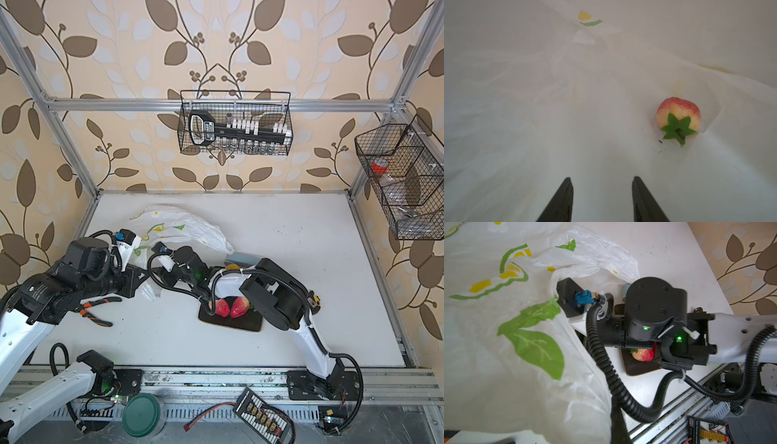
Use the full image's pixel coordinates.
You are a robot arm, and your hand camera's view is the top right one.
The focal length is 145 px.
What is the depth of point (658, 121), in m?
0.21
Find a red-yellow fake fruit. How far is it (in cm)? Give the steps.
Location: (678, 116)
Edges: (670, 139), (685, 100)
Size in the image = √((685 - 670)² + (139 - 100)²) = 42 px
Real size ≈ 5.4 cm
Distance from the camera = focal length × real size / size in the image = 145 × 5.4 / 42 = 18.6 cm
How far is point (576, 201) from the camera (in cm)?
16.1
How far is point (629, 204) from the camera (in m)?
0.16
